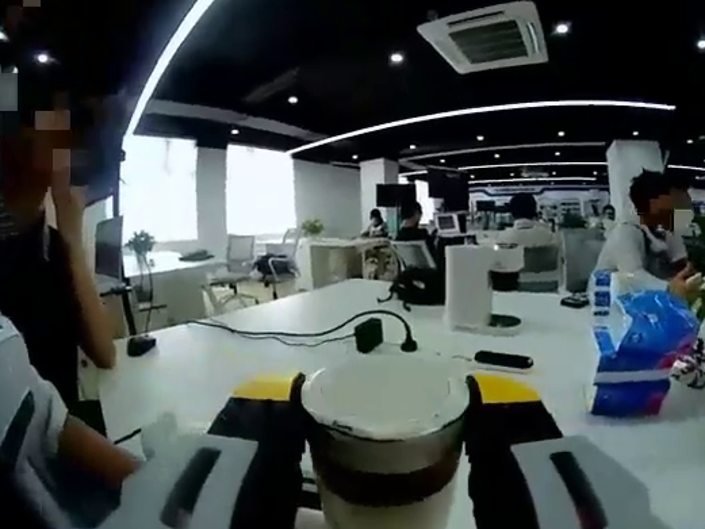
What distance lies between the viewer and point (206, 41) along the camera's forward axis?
2.05 m

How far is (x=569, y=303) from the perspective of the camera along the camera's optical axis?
28.79 inches

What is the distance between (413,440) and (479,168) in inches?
237.77

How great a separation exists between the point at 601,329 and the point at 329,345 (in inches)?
22.10

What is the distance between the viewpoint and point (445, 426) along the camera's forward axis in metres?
0.07

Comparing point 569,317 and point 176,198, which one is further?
point 176,198

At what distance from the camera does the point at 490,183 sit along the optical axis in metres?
5.09

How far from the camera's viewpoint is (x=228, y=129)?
15.168 feet

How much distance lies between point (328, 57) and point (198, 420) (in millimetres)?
3546

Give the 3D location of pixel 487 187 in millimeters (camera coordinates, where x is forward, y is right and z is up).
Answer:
(5125, 2701, 1546)

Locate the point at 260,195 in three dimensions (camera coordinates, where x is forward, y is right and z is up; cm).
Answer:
(531.2, -183.3, 133.1)

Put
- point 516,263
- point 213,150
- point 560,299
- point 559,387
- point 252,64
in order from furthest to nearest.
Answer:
point 213,150
point 252,64
point 560,299
point 516,263
point 559,387

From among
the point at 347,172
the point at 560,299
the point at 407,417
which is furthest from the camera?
the point at 347,172

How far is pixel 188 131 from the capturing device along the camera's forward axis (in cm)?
405.7

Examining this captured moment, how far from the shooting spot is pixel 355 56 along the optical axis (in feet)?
8.81

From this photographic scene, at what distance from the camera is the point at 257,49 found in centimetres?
240.6

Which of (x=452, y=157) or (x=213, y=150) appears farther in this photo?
(x=452, y=157)

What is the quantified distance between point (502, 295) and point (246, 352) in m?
0.88

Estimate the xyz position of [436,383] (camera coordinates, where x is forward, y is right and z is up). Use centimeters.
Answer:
(8.9, 2.8, -4.1)

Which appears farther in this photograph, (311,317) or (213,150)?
(213,150)

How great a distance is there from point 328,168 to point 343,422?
21.107 ft

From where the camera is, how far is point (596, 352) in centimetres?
42.2

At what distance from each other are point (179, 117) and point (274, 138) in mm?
2081
